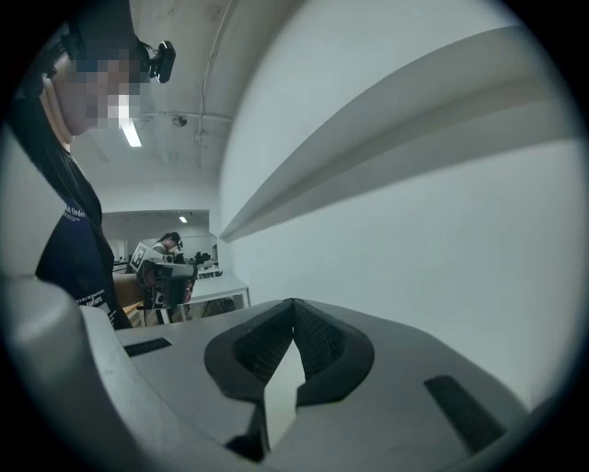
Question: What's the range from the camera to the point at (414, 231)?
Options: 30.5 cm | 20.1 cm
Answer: 30.5 cm

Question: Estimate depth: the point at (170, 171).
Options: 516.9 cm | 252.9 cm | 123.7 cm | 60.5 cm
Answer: 252.9 cm

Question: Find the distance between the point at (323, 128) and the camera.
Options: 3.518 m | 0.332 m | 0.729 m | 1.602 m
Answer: 0.332 m

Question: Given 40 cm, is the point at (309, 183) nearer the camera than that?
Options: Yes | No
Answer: No

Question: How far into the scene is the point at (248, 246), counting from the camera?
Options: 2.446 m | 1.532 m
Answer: 1.532 m

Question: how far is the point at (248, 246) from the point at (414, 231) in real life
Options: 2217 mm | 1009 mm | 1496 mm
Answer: 1496 mm

